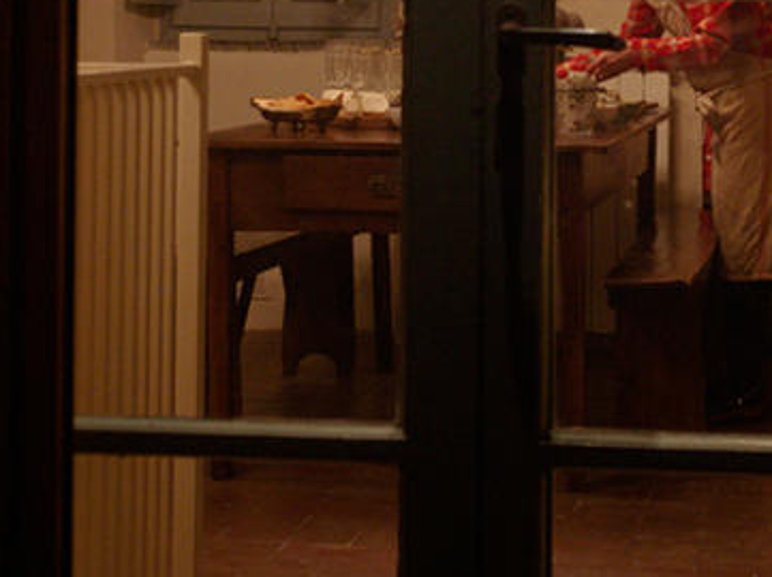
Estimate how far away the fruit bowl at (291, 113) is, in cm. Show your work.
Edges: (252, 109), (343, 109)
True span ≈ 23.7 cm
Span in pixels = 343 - 252 = 91 px
Focal length ≈ 1530 px
Depth = focal length · true span / span in pixels = 1530 · 23.7 / 91 = 398.5 cm
